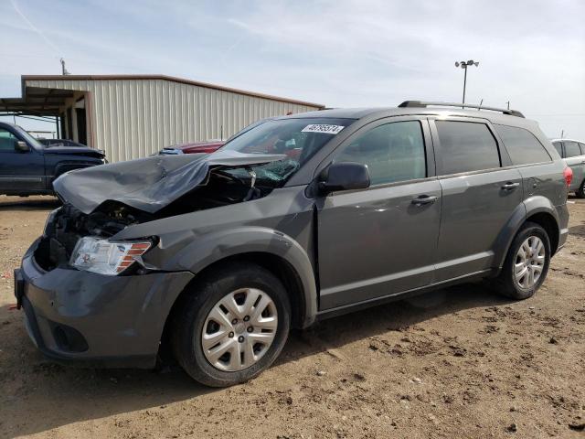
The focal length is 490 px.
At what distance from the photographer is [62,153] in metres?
9.98

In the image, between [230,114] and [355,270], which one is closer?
[355,270]

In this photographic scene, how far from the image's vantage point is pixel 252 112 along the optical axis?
19.8m

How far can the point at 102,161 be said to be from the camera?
10633 millimetres

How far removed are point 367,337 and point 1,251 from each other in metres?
4.87

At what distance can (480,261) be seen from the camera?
4.18 metres

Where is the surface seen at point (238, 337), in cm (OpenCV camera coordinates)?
(-33, 71, 292)

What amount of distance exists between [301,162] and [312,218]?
1.37 feet

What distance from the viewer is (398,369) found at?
10.7 ft

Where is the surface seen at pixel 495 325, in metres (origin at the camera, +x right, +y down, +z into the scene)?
(1.70, 0.88, 4.07)

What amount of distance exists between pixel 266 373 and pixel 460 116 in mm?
2682

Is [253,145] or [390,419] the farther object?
[253,145]

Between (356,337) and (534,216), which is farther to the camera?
(534,216)

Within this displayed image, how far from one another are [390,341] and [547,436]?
1.32m

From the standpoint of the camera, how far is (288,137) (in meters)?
3.73

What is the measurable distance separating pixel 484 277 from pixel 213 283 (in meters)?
2.75

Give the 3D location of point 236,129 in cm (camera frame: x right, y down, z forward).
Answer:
(-225, -360, 1950)

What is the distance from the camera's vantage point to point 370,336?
3.80 metres

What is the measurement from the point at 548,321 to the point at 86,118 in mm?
16284

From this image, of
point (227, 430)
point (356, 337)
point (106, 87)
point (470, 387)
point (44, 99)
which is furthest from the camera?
point (44, 99)

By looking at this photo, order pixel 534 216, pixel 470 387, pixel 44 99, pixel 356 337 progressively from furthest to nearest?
pixel 44 99, pixel 534 216, pixel 356 337, pixel 470 387

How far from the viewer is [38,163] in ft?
32.0

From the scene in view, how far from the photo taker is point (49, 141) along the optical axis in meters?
16.8
